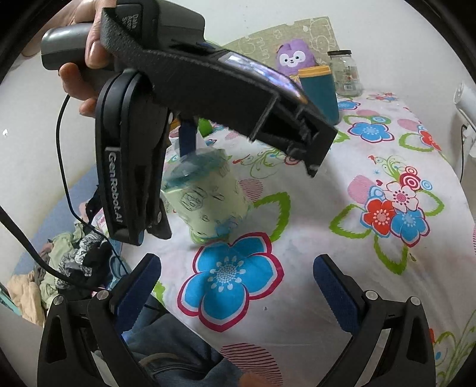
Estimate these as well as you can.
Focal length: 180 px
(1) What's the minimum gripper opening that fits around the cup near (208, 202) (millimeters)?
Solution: 61 millimeters.
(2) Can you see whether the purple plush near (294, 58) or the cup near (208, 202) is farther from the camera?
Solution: The purple plush.
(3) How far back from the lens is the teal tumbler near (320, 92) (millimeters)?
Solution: 239 millimeters.
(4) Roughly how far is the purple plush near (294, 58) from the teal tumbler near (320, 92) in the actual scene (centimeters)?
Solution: 33.5 centimeters.
